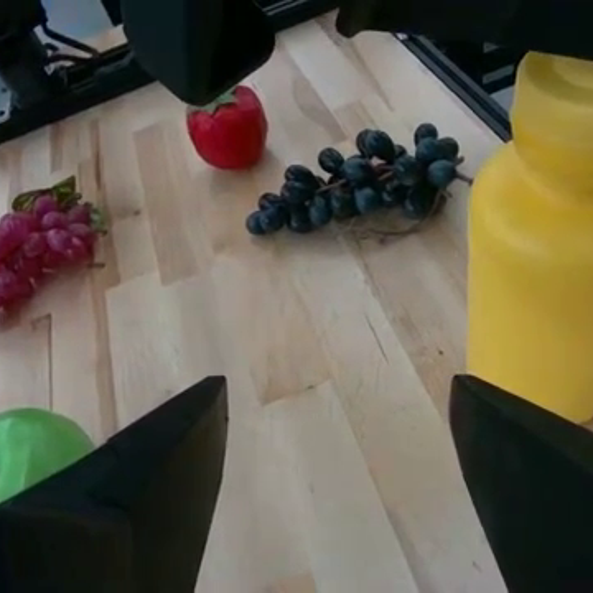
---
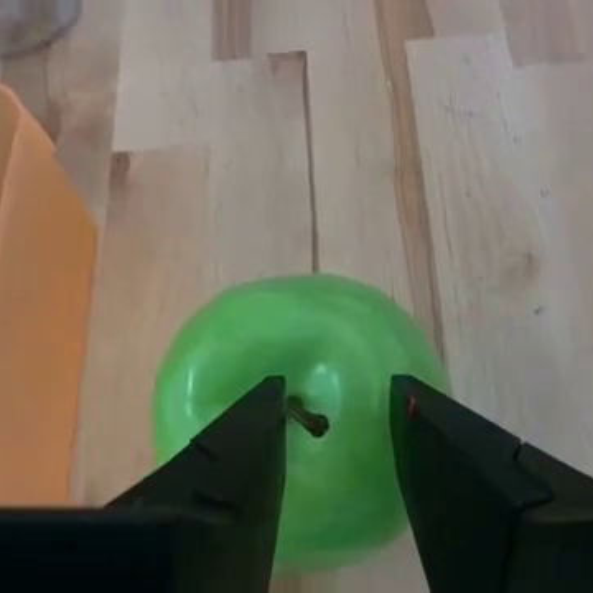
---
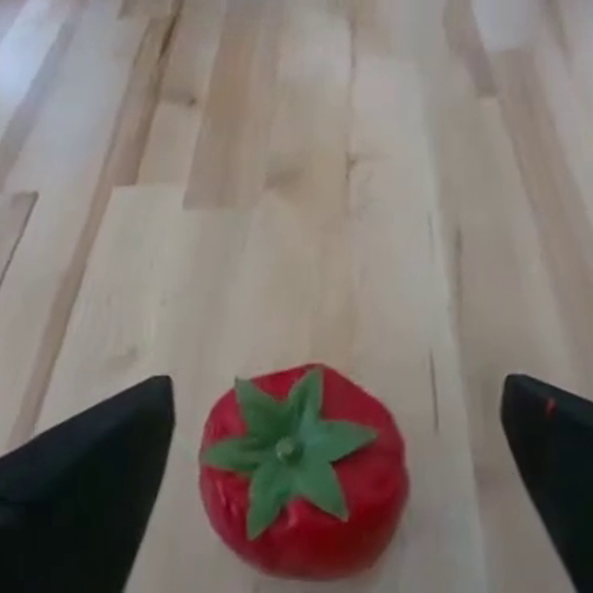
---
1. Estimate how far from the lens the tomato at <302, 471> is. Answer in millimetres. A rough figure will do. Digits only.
143
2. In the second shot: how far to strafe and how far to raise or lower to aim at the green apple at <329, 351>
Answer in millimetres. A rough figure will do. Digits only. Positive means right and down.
[-2, -3]
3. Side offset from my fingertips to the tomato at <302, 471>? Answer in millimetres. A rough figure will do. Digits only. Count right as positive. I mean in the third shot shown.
-8
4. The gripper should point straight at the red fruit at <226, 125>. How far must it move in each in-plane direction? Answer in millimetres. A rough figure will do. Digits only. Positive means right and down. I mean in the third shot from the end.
[-62, -42]
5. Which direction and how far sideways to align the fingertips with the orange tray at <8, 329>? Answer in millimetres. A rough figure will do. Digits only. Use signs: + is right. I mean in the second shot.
-90
